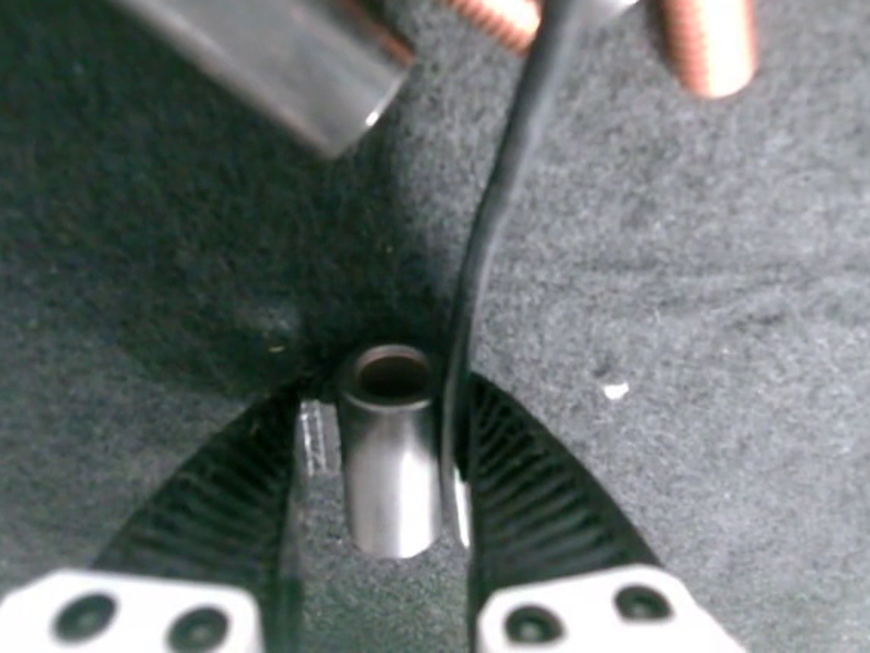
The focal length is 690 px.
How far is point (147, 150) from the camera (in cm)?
12.6
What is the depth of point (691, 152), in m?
0.132
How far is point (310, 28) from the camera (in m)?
0.096
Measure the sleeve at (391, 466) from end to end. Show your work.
Real size ≈ 4.2 cm
Edge pixels: (382, 346), (399, 558)
Size in pixels = √((399 - 382)² + (558 - 346)²) = 213 px
